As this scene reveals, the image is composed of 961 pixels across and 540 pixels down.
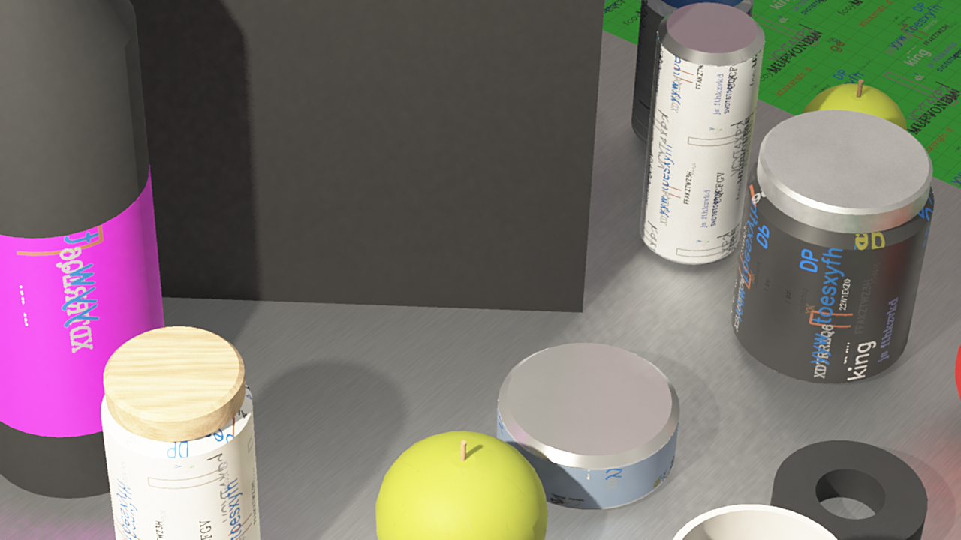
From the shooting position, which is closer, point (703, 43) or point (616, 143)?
point (703, 43)

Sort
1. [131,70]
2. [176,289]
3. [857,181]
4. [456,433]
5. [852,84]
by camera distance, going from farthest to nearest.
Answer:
[852,84], [176,289], [857,181], [456,433], [131,70]

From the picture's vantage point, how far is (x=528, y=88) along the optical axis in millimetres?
1037

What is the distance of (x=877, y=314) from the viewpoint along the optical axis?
105.6 cm

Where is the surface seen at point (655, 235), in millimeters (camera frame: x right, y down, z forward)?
(91, -18, 1151)

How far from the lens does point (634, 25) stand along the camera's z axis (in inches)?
101.13

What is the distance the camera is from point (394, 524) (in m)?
0.942

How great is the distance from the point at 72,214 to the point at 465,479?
19.9cm

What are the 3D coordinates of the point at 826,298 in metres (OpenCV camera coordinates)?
(0.165, 0.014, 1.046)

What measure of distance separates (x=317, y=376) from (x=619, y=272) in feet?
0.572

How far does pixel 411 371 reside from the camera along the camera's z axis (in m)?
1.089

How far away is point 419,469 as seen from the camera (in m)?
0.944

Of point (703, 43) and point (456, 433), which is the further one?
point (703, 43)

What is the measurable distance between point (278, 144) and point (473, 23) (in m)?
0.118

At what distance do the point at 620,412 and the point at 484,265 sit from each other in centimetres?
12.8

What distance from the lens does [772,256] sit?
1.049 metres

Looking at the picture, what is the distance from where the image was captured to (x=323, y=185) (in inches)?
42.43
